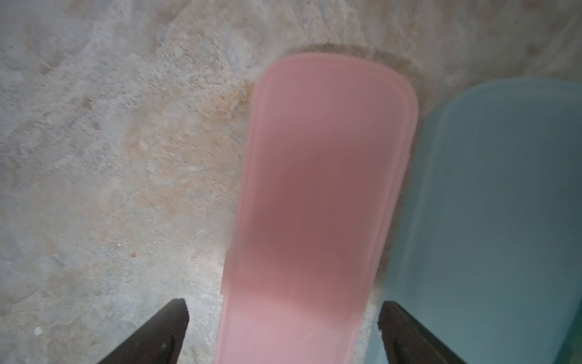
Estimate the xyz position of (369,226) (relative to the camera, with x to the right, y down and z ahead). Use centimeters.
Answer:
(4.7, 1.8, 11.2)

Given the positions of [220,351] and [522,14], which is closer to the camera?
[522,14]

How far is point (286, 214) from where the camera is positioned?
11.7 centimetres

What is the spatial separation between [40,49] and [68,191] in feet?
0.28

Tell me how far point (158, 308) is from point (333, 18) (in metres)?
0.20

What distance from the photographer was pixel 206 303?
0.14m

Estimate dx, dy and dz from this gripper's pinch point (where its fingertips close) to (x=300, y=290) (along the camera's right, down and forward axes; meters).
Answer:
(0.010, 0.004, 0.026)

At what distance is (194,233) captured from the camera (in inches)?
5.19

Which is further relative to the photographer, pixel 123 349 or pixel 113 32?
pixel 113 32

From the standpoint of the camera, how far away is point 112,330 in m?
0.15

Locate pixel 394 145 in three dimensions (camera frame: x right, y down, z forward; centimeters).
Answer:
(5.7, -2.2, 10.5)

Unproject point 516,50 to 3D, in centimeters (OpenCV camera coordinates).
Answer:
(10.6, -6.0, 9.3)

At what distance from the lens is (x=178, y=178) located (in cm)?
12.8

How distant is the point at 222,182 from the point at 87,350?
17.5 cm

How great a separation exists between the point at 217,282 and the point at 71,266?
11.5cm

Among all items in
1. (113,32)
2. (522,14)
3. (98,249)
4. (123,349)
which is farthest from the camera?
(98,249)

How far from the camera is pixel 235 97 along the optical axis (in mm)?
115

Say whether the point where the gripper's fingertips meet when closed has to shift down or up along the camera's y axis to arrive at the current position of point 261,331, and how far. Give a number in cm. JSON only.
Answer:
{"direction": "down", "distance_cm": 3.1}

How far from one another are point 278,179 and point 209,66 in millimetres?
71

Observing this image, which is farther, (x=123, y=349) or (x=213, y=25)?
(x=213, y=25)

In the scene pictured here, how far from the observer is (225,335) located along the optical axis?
0.441ft

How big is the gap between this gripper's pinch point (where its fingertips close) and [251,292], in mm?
37

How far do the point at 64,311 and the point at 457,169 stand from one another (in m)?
0.28

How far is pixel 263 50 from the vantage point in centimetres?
11.0

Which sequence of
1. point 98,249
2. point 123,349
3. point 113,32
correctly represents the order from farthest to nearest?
point 98,249
point 113,32
point 123,349

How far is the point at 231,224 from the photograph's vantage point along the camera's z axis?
4.99 inches

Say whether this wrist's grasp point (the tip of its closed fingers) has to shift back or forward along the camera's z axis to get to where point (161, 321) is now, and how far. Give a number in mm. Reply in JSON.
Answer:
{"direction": "back", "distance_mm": 19}
